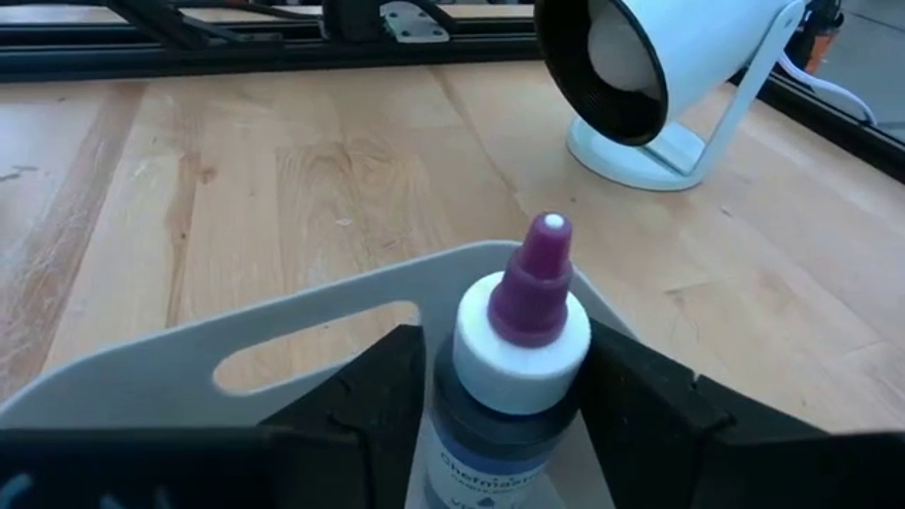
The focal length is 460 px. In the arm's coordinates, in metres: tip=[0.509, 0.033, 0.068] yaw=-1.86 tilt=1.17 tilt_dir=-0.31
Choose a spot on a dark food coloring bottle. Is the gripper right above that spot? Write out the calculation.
Dark food coloring bottle: pixel (522, 340)
Where the gripper would land: (498, 334)
Error right in the picture ≈ 0.001 m
Error up in the picture ≈ -0.016 m
Picture right, in the arm's axes = (cos(yaw), sin(yaw)) = (cos(-1.86), sin(-1.86)) = (-0.285, -0.958)
Picture up, in the arm's axes = (-sin(yaw), cos(yaw)) = (0.958, -0.285)
Move = error right · picture right + error up · picture up = 0.001 · (-0.285, -0.958) + (-0.016) · (0.958, -0.285) = (-0.016, 0.004) m
Target = tip + move = (0.509, 0.033) + (-0.016, 0.004) = (0.493, 0.037) m
Length of the move = √((-0.016)² + 0.004²) = 0.016 m
Lined up (within 0.02 m)? 0.016 < 0.02, so yes
